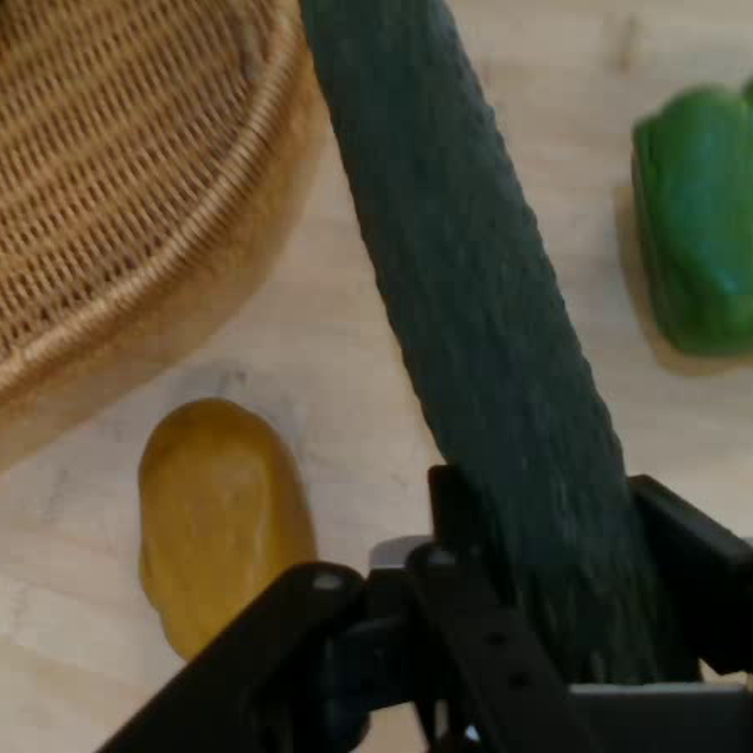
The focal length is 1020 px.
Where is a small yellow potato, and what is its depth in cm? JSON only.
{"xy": [221, 514], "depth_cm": 33.7}
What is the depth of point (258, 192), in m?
0.350
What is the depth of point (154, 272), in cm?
33.0
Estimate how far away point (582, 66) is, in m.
0.380
